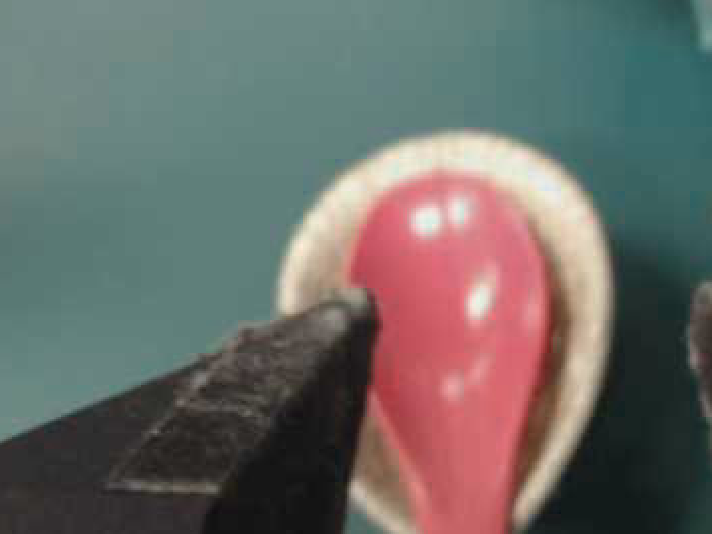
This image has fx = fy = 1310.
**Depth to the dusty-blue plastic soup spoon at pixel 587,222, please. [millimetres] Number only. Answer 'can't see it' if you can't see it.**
can't see it

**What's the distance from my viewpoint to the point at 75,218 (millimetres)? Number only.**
321

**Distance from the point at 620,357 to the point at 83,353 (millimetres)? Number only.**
118

